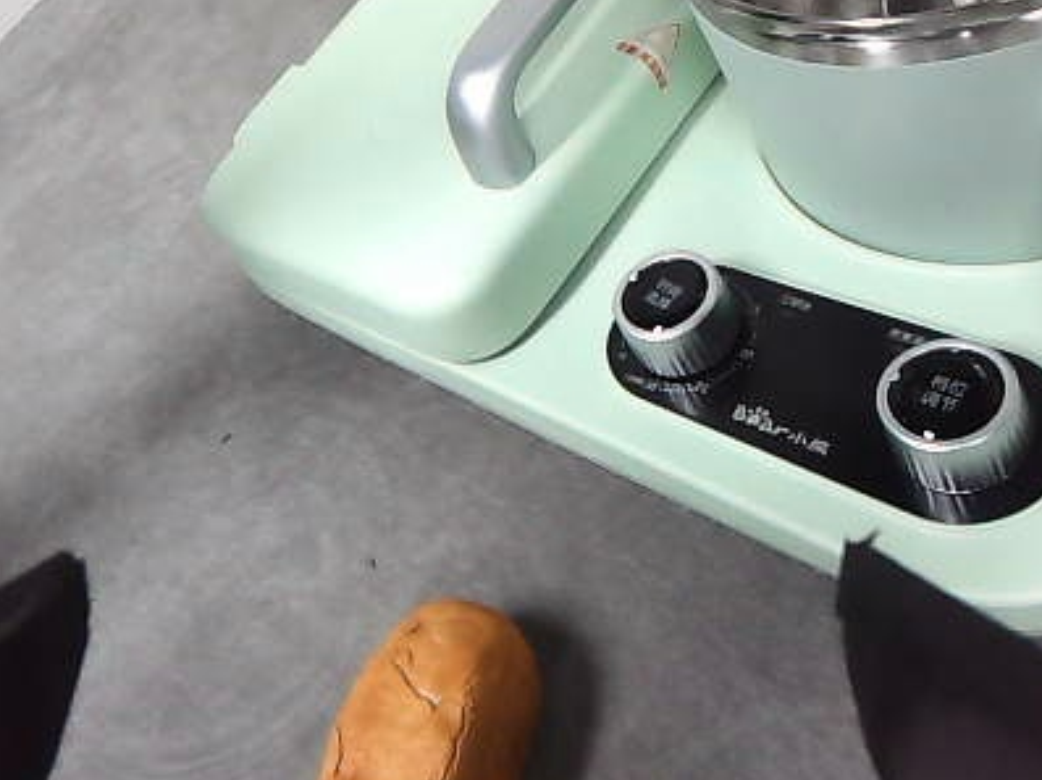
Someone sees this photo reflected in a mirror. Which half, right or left, should they look at to find the knob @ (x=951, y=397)?
left
Should a planner that only sees the right half of the picture be able to grasp the knob?
yes
